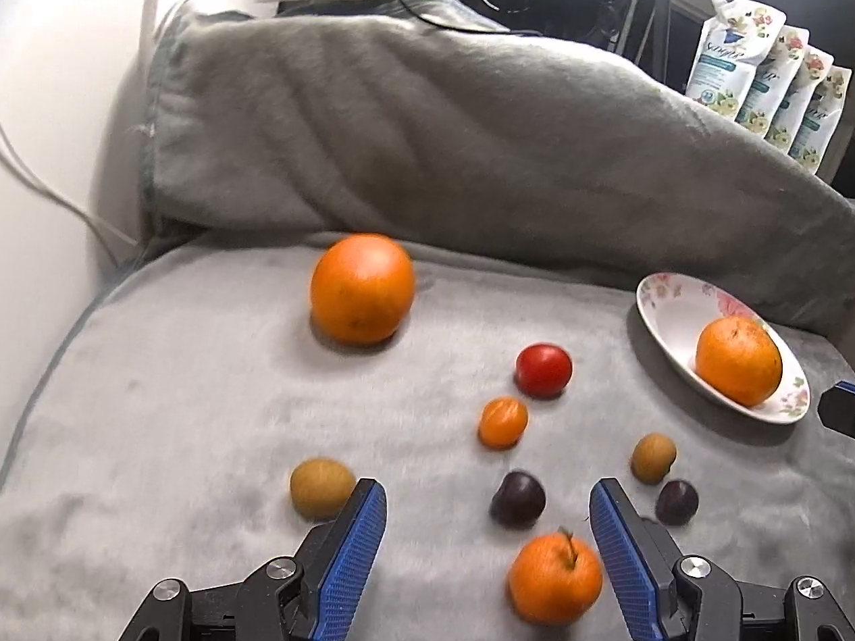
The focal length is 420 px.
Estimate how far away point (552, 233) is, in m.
0.326
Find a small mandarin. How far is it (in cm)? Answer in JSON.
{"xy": [502, 423], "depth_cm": 20.6}
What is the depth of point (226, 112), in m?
0.220
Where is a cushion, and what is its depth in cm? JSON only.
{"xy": [463, 133], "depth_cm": 25.9}
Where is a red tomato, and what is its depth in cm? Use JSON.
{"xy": [544, 371], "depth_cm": 23.4}
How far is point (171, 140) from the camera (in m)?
0.198
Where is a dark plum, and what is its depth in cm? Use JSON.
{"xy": [519, 499], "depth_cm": 17.6}
